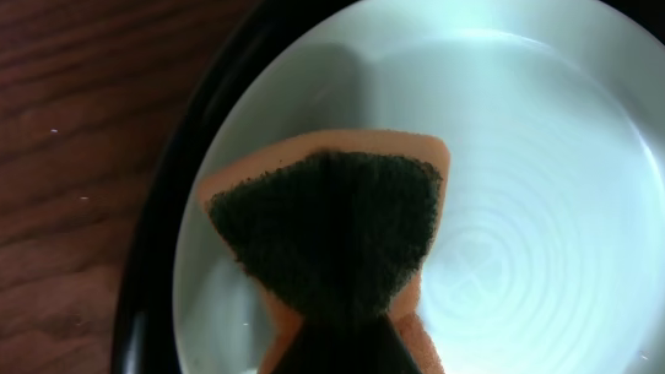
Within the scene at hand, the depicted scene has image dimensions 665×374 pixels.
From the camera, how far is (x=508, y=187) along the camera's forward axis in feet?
0.459

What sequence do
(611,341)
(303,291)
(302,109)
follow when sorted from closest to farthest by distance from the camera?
(303,291)
(302,109)
(611,341)

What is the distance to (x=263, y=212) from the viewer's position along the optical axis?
0.263ft

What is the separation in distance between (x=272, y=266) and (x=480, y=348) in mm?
100

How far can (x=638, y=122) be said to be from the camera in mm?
140

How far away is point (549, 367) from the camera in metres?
0.147

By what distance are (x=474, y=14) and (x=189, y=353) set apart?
0.133 m

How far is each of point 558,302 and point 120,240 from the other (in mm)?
156

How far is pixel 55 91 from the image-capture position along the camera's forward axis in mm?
126

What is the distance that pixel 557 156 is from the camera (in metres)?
0.141

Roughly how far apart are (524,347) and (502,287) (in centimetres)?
2.5

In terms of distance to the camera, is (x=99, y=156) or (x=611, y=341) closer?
(x=99, y=156)

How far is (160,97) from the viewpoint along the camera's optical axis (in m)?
0.129

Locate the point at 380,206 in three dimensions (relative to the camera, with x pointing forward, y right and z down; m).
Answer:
(0.081, 0.010, 0.004)

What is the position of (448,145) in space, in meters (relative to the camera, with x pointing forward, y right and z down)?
(0.136, 0.040, -0.014)

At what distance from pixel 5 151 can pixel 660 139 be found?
22.2cm

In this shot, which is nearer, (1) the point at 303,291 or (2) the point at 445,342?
(1) the point at 303,291

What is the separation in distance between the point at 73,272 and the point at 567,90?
179mm

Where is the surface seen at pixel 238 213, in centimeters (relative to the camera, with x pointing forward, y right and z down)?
(8.0, -1.9, 0.5)

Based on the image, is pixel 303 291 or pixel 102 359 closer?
pixel 303 291

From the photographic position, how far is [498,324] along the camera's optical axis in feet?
0.469

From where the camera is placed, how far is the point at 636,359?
0.149 meters

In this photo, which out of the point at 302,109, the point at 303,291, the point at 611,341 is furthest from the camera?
the point at 611,341
